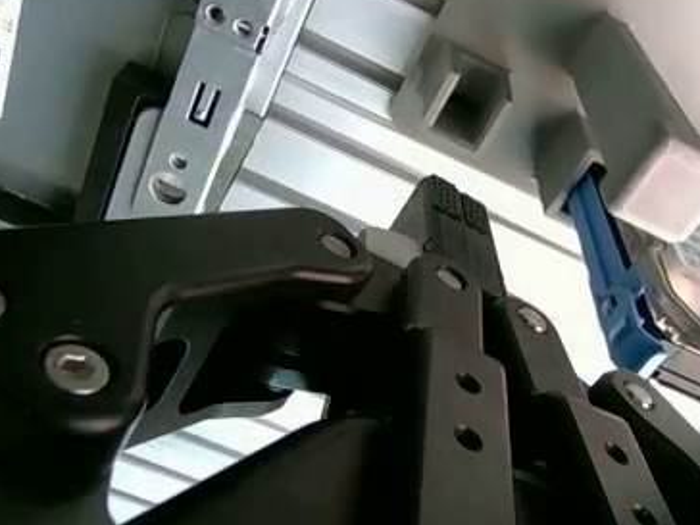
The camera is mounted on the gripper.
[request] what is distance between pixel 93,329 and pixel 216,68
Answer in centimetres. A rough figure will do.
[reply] 12
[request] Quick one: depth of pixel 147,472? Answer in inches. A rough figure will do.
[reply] 21
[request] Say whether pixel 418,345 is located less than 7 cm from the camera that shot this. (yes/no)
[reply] no
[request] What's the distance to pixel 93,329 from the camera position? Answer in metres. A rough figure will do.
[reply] 0.08
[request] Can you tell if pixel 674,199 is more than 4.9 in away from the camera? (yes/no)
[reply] yes
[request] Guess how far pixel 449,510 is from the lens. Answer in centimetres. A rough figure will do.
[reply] 7
